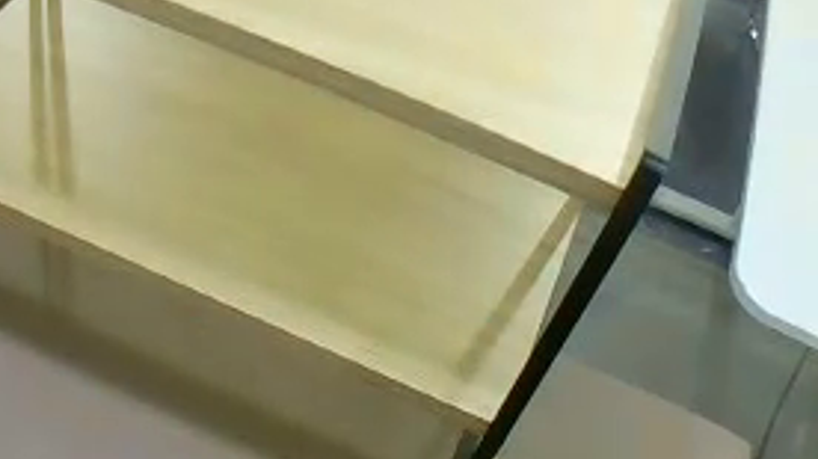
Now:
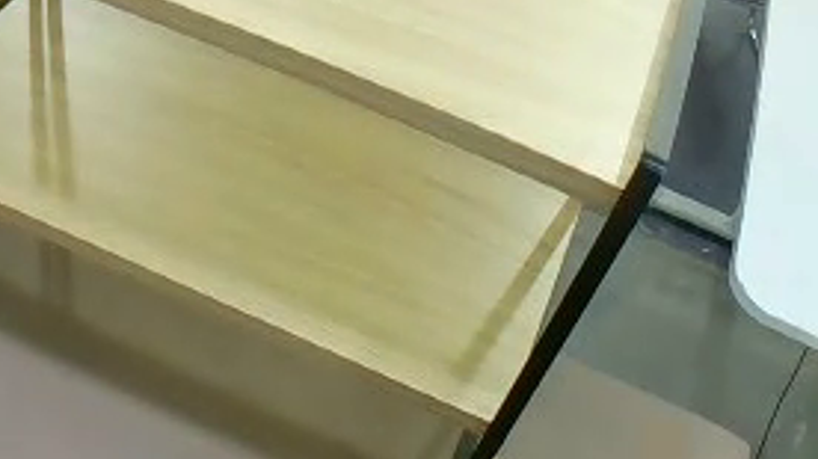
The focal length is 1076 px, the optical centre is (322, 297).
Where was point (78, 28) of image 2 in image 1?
[77, 27]
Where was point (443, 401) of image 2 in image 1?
[442, 401]
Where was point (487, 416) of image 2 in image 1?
[487, 416]
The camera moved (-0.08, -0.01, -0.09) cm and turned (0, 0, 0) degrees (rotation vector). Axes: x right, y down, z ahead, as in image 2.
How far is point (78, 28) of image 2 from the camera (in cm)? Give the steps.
Match in image 1: (77, 27)
Lens distortion: too large to triangulate
Depth by eye ~ 71.5 cm
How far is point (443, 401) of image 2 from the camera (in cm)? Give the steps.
Match in image 1: (442, 401)
Lens distortion: small
With the camera's turn undone = (442, 401) rotated by (0, 0, 0) degrees = (442, 401)
Shift in x = 442 - 443 = -1 px, too small to triangulate
Depth by eye ~ 54.8 cm
